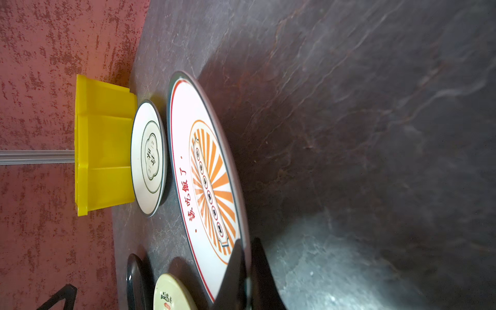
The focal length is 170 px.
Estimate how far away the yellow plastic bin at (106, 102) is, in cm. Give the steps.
Real span ≈ 23.0 cm
Edges: (103, 207), (106, 83)
Span in the image = √((106 − 103)² + (207 − 83)²) = 124 px
Distance = focal length × real span ÷ span in the image = 170 × 23.0 ÷ 124 = 31.5 cm
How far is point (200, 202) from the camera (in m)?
0.185
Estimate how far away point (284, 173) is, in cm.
12.0
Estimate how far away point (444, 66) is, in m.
0.069
